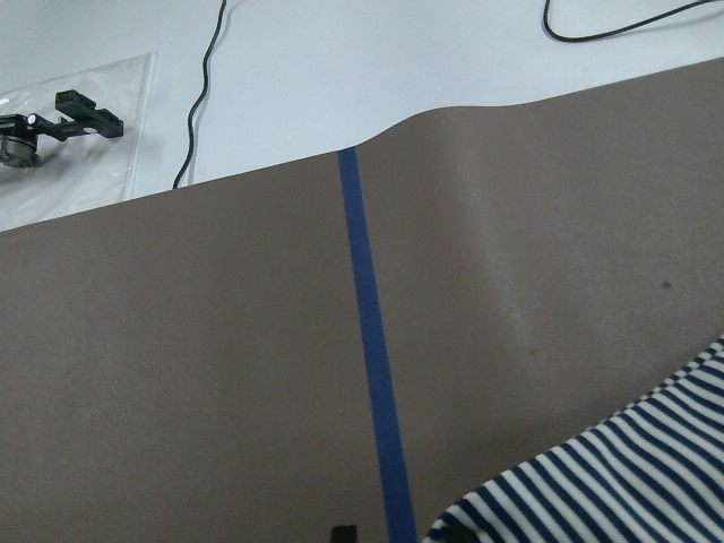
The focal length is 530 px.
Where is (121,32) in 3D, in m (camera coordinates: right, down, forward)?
(-0.275, -0.277, 0.598)

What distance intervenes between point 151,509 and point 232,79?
41.5cm

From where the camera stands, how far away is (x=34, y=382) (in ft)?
0.84

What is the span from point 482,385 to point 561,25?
1.243 ft

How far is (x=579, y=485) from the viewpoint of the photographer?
0.16 metres

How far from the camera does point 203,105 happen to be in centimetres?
50.2

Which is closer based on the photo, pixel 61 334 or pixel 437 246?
pixel 437 246

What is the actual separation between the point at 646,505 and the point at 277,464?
0.429 feet

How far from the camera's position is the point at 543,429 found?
0.639ft

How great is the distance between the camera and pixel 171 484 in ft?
0.71

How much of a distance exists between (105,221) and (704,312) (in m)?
0.30

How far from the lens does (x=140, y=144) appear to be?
0.49m

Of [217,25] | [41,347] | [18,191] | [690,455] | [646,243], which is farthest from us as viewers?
[217,25]

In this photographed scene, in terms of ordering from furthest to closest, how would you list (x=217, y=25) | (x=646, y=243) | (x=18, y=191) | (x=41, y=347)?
(x=217, y=25) > (x=18, y=191) > (x=41, y=347) > (x=646, y=243)

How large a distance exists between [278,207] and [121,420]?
126mm

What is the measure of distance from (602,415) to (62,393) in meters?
0.24

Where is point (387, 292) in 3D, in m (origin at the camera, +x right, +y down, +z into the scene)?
(0.011, 0.008, 0.238)

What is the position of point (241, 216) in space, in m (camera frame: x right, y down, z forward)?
(-0.064, -0.031, 0.280)

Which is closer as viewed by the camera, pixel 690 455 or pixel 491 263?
pixel 690 455

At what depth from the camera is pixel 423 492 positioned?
0.19 metres

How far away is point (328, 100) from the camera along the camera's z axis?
469 mm

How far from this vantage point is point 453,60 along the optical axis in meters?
0.46

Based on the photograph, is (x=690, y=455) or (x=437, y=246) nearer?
(x=690, y=455)
